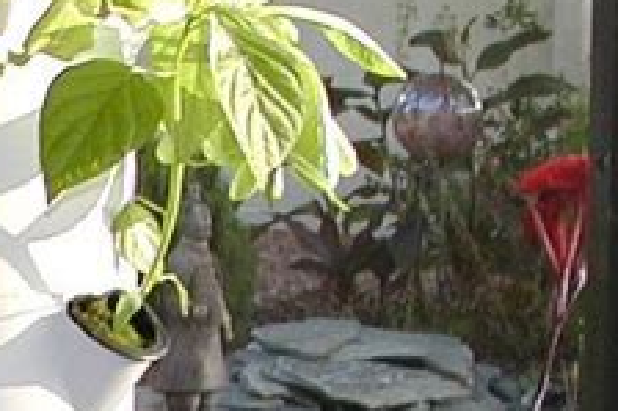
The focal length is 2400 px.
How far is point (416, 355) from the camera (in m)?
4.258
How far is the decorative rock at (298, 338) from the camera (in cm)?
435.2
